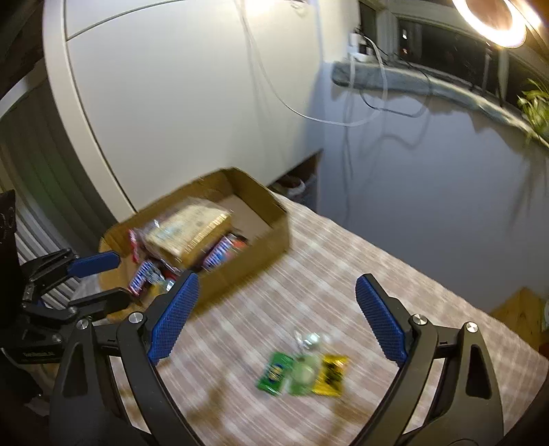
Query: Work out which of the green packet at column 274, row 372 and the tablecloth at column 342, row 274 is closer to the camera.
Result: the green packet
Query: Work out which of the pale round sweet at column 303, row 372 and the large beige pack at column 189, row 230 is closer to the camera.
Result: the pale round sweet
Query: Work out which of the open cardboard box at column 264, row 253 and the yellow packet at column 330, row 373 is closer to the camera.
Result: the yellow packet
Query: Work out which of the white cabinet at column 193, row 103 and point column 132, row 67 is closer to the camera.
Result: point column 132, row 67
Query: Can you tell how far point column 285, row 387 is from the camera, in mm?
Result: 162 mm
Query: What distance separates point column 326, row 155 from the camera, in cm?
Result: 75.3 cm
